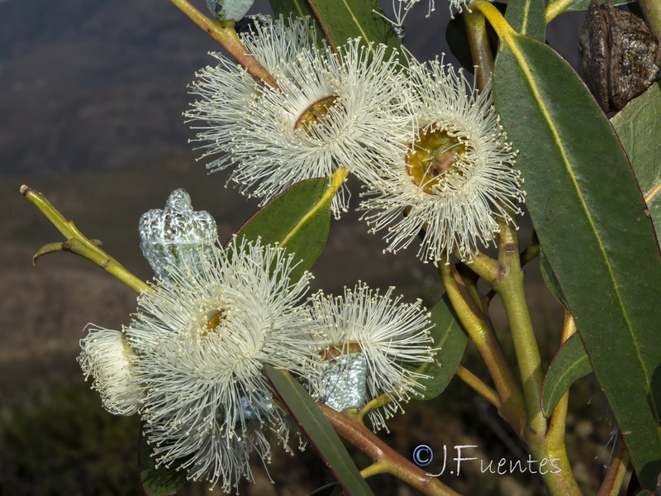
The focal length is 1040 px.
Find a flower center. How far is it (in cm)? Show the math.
Position in the image: (433, 158)
Opposite edges: (415, 183), (449, 135)
Size in the image = √((449 − 415)² + (183 − 135)²) = 59 px
True size ≈ 1.7 cm
Distance = focal length × true size ÷ size in the image = 1040 × 1.7 ÷ 59 = 30.0 cm
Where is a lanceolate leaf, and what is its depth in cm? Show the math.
Position in the image: (297, 221)
Opposite edges: (263, 243), (342, 178)
Size in the image = √((342 − 263)² + (243 − 178)²) = 102 px
True size ≈ 2.8 cm
Distance = focal length × true size ÷ size in the image = 1040 × 2.8 ÷ 102 = 28.5 cm
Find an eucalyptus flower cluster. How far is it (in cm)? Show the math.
Position in the image: (235, 343)
Opposite edges: (81, 345), (435, 350)
Size in the image = √((435 − 81)² + (350 − 345)²) = 354 px
True size ≈ 9.8 cm
Distance = focal length × true size ÷ size in the image = 1040 × 9.8 ÷ 354 = 28.8 cm
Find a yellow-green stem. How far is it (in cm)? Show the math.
Position in the image: (520, 329)
Opposite edges: (502, 221), (539, 441)
Size in the image = √((539 − 502)² + (441 − 221)²) = 223 px
True size ≈ 6.1 cm
Distance = focal length × true size ÷ size in the image = 1040 × 6.1 ÷ 223 = 28.4 cm
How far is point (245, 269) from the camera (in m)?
0.284
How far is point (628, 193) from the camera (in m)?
0.257
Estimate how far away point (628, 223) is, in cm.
25.9
